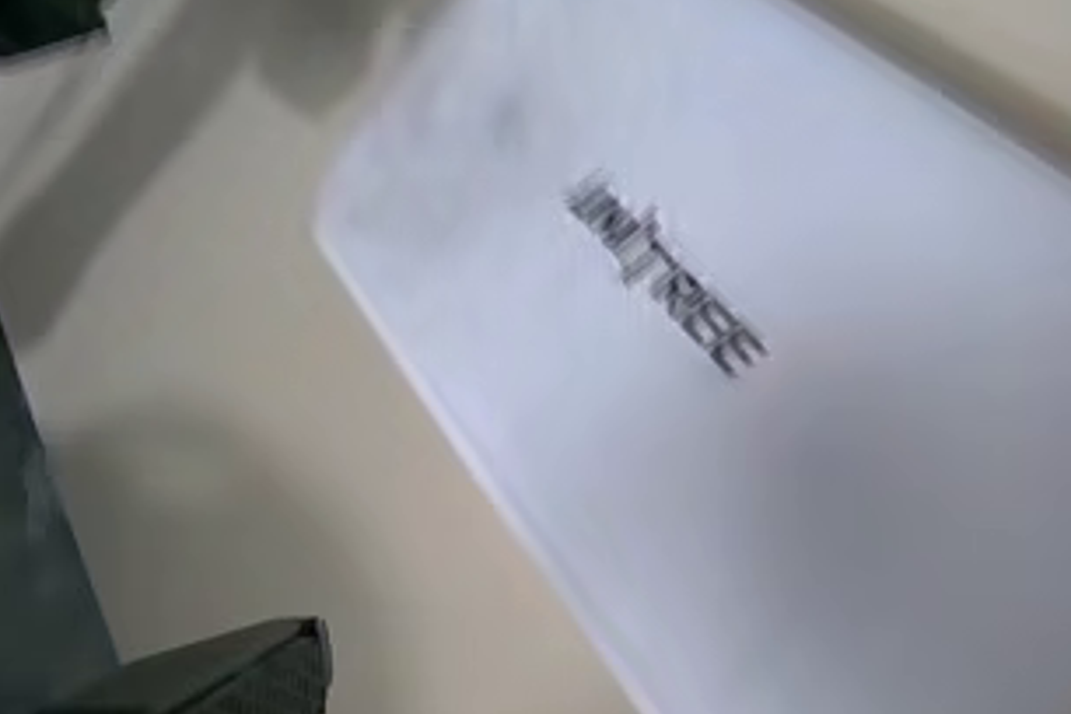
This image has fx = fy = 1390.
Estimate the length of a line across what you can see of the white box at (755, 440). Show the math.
Actual size ≈ 7.9 cm
Edges: (577, 619), (1038, 158)
Size in pixels = sqrt((1038 - 577)^2 + (619 - 158)^2) = 652 px
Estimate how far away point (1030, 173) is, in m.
0.160
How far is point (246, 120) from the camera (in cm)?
34.1
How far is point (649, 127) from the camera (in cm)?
20.1
